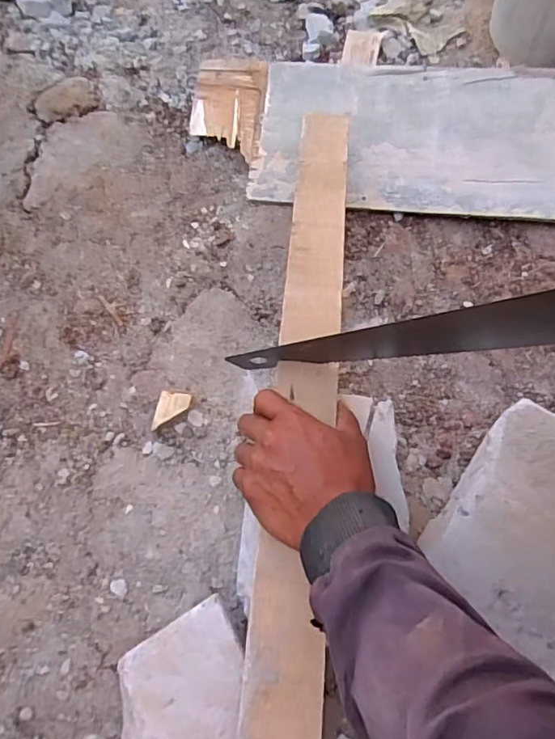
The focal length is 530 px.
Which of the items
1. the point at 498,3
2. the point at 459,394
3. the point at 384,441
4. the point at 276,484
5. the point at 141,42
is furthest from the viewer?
the point at 141,42

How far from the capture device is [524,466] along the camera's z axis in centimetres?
47.3

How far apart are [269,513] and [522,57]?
0.677 metres

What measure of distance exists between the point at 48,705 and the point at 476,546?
15.09 inches

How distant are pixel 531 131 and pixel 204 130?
411 mm

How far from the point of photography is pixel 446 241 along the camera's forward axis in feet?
2.115

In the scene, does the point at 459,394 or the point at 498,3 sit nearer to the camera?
the point at 459,394

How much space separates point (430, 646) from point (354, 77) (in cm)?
63.0

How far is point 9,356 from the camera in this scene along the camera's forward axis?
0.631 m

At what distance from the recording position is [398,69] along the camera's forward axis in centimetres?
63.8

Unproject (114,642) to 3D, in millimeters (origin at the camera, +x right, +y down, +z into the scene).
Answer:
(-143, 236, 510)

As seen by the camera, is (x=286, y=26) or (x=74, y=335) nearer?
(x=74, y=335)

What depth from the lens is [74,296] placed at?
643mm

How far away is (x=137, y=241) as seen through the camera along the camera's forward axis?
65.6 centimetres

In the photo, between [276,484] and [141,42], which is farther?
[141,42]

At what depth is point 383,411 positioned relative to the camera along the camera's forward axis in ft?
1.611

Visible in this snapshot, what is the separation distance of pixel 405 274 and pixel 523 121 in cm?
24.0

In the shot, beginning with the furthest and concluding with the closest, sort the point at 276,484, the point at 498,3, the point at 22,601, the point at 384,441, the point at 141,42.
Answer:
the point at 141,42 → the point at 498,3 → the point at 22,601 → the point at 384,441 → the point at 276,484

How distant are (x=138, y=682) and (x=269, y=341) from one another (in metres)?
0.331

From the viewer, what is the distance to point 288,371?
47.3cm

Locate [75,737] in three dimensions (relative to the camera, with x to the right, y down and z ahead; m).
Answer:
(-0.166, 0.298, 0.487)

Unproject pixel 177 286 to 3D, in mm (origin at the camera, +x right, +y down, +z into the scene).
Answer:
(-119, -101, 632)

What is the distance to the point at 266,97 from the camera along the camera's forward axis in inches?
25.96
